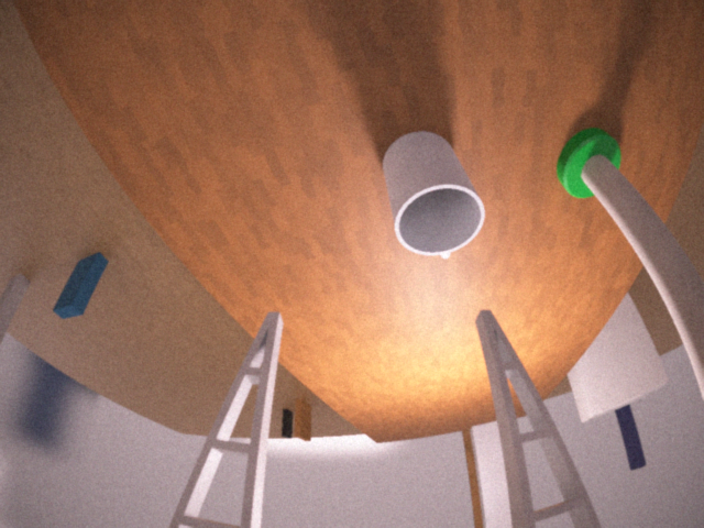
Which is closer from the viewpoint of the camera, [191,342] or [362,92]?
[362,92]

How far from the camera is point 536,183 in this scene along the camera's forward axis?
1.080 ft

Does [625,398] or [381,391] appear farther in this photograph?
[625,398]

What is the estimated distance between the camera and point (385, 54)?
9.05 inches

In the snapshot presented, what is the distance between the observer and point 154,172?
301mm

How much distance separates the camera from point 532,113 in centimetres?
26.5

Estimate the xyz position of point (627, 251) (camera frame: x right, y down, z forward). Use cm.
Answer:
(48.8, -2.2, 42.4)

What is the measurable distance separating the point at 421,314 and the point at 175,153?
0.43 m

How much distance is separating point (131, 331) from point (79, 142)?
1524mm

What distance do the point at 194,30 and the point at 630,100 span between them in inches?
17.75

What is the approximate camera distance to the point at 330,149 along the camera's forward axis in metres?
0.30

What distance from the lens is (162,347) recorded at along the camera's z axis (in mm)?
2080

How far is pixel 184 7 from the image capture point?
181 mm

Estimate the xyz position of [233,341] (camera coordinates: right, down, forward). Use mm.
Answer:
(-779, 511, 1983)

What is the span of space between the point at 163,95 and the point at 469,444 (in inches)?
77.25

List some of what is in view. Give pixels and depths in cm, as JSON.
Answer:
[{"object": "mug", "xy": [436, 209], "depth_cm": 31.5}]

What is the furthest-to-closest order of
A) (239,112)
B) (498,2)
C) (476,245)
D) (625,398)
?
(625,398) > (476,245) > (239,112) > (498,2)

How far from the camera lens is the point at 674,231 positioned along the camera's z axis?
1.32 metres
